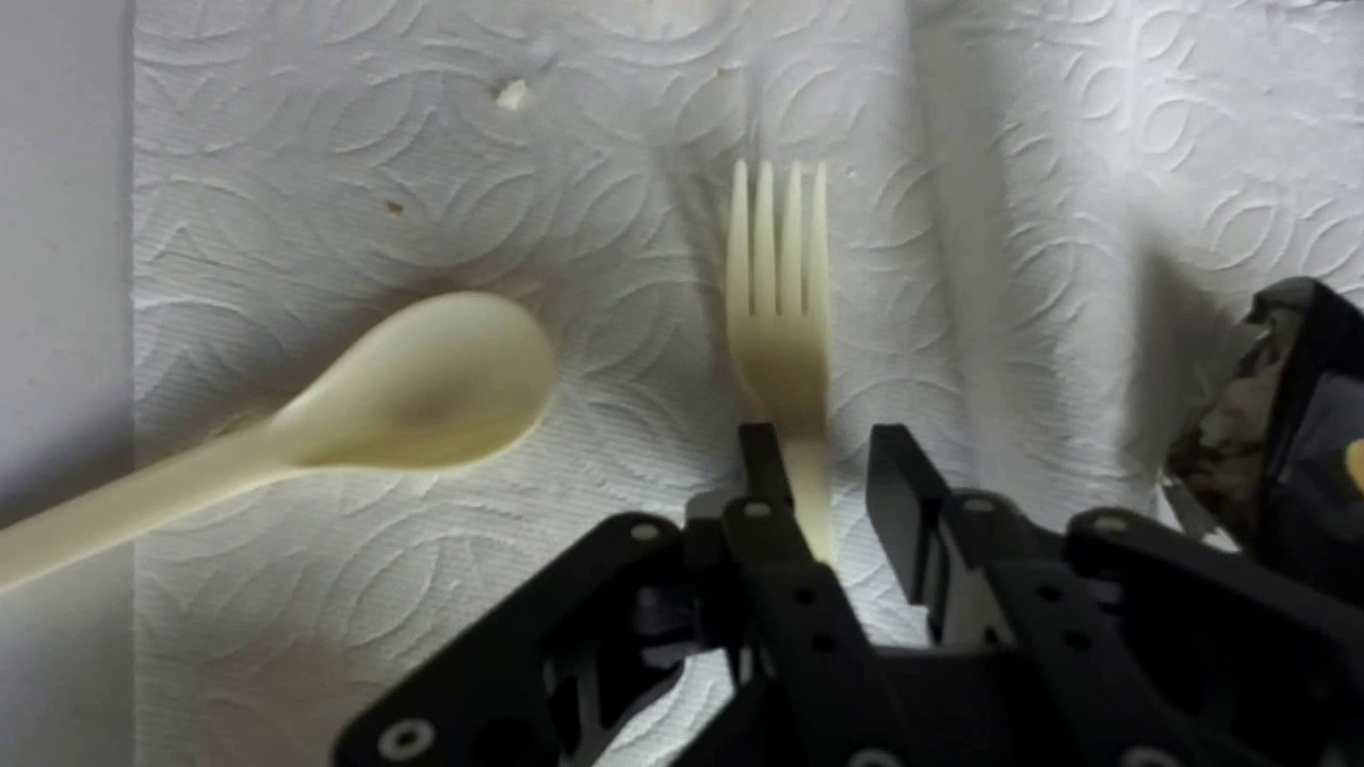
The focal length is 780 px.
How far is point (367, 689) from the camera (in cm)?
15.4
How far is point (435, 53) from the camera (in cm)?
17.8
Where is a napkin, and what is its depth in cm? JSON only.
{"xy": [639, 202], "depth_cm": 17.9}
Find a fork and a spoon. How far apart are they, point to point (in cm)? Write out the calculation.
Fork: at (781, 341), depth: about 17.6 cm
Spoon: at (426, 385), depth: about 15.9 cm
Gap in the image plane: about 7.5 cm
Depth gap = 17.6 - 15.9 = 1.7 cm
Total distance = sqrt(gap in the image plane^2 + depth gap^2) = sqrt(7.5^2 + 1.7^2) = 7.7 cm
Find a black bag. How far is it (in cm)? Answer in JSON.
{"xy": [1316, 480], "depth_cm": 15.6}
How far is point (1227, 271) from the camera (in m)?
0.203
